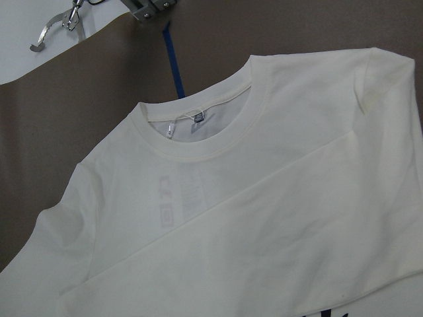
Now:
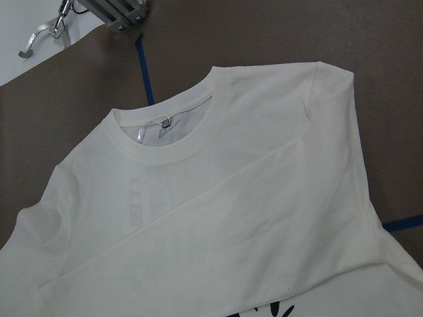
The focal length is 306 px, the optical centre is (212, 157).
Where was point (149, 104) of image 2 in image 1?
[179, 96]
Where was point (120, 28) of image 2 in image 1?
[146, 15]
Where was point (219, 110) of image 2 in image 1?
[258, 102]
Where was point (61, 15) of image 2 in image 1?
[75, 6]
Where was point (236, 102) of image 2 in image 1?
[278, 93]
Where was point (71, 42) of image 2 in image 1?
[86, 35]
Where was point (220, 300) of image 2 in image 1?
[266, 308]
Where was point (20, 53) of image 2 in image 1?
[32, 46]
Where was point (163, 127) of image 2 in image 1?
[196, 121]
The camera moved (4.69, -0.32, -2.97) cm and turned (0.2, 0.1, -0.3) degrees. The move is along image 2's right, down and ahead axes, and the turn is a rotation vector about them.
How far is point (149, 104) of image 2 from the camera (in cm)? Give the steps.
In image 1: (179, 96)
Lens distortion: small
Without the rotation = (179, 96) rotated by (-0.2, -0.1, 0.3) degrees = (179, 97)
Shift in x = 179 - 149 = 30 px
Pixels from centre = 179 - 212 = -33 px
Depth = (focal length * move right - pixels from centre * move ahead) / shift = (306 * 4.69 - (-33) * (-2.97)) / 30 = (1435.14 - 98.01) / 30 = 1337.13 / 30 = 44.6 cm
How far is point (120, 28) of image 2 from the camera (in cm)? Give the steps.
In image 1: (146, 15)
Lens distortion: small
Without the rotation = (146, 15) rotated by (-0.2, -0.1, 0.3) degrees = (146, 16)
Shift in x = 146 - 120 = 26 px
Pixels from centre = 146 - 212 = -66 px
Depth = (focal length * move right - pixels from centre * move ahead) / shift = (306 * 4.69 - (-66) * (-2.97)) / 26 = (1435.14 - 196.02) / 26 = 1239.12 / 26 = 47.7 cm
